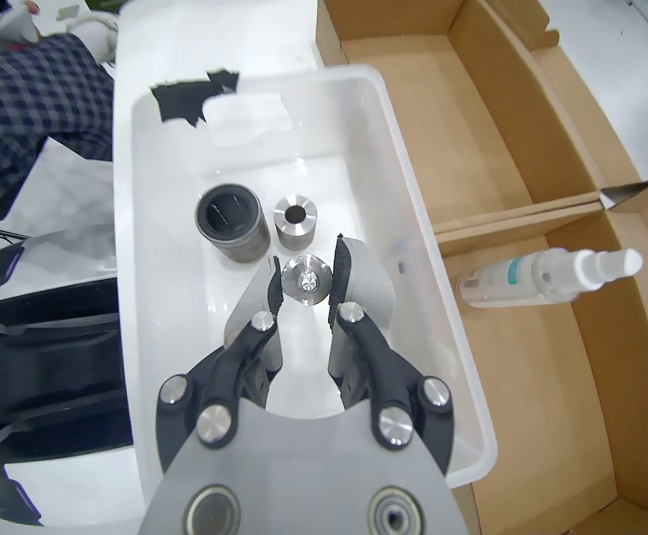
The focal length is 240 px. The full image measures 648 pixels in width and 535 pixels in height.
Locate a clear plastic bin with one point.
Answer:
[430, 254]

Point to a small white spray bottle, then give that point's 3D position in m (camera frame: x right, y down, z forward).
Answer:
(547, 278), at (0.154, 0.013, 0.155)

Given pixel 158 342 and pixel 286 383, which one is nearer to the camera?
pixel 158 342

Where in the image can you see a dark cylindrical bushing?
[234,223]

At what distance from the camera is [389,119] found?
181 millimetres

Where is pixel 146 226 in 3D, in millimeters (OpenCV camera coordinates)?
(-114, -22, 157)

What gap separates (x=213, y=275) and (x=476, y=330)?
10.67 inches

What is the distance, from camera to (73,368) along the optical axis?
46.4cm

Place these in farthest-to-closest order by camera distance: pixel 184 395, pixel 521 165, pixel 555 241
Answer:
pixel 521 165
pixel 555 241
pixel 184 395

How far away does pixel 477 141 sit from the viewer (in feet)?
0.968

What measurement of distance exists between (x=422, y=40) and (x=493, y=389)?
0.459 meters

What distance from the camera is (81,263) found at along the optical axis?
44.5 cm

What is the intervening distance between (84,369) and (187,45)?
2.056 ft

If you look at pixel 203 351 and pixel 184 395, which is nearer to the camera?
pixel 184 395

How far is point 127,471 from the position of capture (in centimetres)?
37.5

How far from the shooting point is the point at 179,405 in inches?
2.54

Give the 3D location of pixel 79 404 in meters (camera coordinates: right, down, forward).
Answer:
(-0.482, 0.291, 0.447)

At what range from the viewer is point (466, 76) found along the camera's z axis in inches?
12.62

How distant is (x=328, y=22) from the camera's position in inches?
9.93

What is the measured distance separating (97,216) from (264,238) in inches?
37.89
